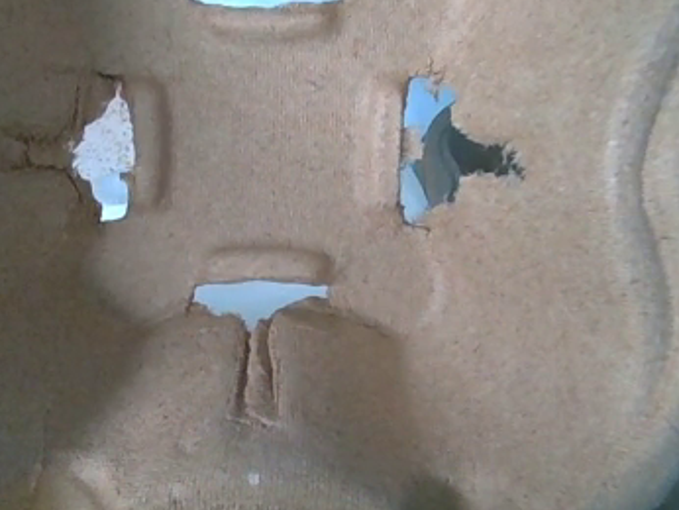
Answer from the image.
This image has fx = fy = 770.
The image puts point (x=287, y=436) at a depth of 8.9 centimetres.
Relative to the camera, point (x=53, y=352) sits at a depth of 9.4 centimetres.
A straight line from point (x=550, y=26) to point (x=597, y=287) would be 3.0 centimetres long.
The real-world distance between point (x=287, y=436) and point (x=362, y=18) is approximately 5.6 centimetres.
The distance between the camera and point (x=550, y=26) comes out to 9.3 centimetres.
